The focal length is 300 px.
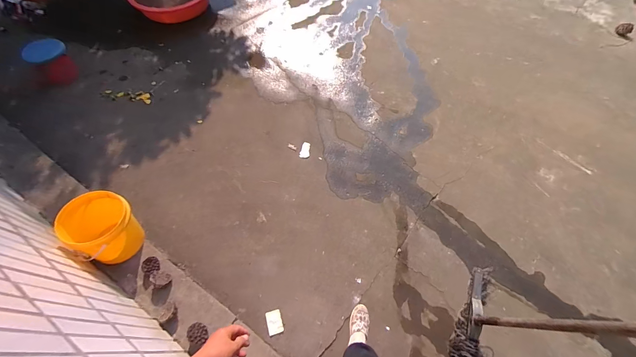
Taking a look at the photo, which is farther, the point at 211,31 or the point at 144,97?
the point at 211,31

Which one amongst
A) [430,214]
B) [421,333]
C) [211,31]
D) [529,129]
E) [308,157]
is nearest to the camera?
[421,333]

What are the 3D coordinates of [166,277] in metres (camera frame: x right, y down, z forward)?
(-0.762, 0.501, 1.520)

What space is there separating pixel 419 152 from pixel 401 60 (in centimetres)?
88.6

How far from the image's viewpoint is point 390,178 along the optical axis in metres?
1.787

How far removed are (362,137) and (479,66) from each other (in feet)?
3.911

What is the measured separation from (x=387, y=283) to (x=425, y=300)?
0.209m

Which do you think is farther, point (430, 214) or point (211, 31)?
point (211, 31)

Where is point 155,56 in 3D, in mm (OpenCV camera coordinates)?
(-1225, -922, 2328)

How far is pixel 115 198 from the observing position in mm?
1598

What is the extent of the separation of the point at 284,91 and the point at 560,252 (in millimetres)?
1921

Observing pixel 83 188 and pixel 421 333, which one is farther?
pixel 83 188

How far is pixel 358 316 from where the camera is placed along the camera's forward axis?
1.353 meters

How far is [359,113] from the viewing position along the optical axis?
6.576 feet

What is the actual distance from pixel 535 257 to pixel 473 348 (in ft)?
2.707

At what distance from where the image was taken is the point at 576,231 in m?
1.671

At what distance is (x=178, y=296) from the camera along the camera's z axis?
4.860ft

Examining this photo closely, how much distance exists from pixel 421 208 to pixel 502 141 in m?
0.778

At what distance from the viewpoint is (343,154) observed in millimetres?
1849

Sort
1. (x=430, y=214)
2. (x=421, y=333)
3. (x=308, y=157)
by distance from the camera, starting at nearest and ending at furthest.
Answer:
(x=421, y=333)
(x=430, y=214)
(x=308, y=157)

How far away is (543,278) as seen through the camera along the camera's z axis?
1.577 m

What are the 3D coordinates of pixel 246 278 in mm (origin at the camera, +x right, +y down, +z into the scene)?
(-384, 537, 1610)

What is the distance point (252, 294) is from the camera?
158.6 centimetres
